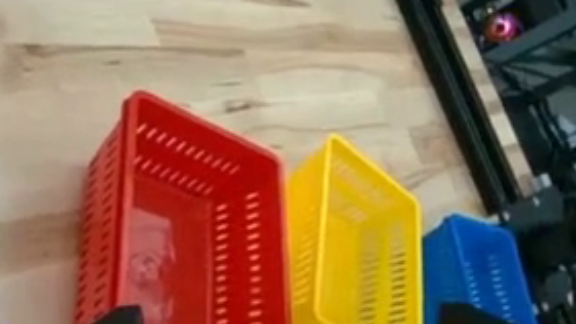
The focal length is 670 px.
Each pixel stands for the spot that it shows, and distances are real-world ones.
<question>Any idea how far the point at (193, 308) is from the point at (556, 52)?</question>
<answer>222.8cm</answer>
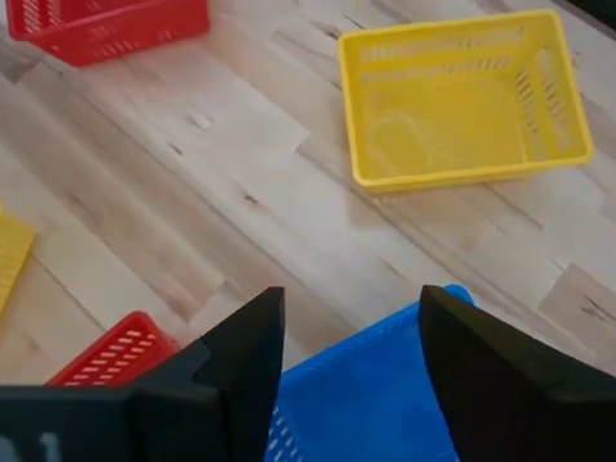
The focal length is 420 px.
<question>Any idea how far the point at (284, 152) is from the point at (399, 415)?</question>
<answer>21.3cm</answer>
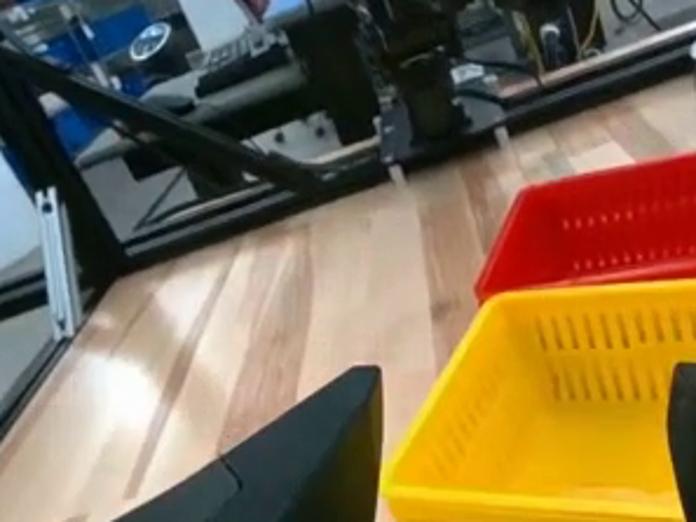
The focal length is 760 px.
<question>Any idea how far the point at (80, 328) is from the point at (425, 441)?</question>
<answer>54.4cm</answer>
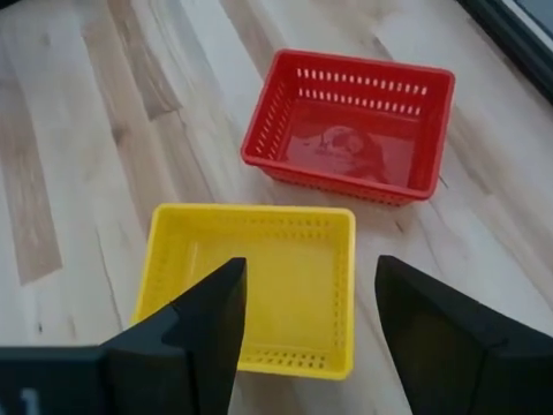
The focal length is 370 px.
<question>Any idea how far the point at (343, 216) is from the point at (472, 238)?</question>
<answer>13.0cm</answer>
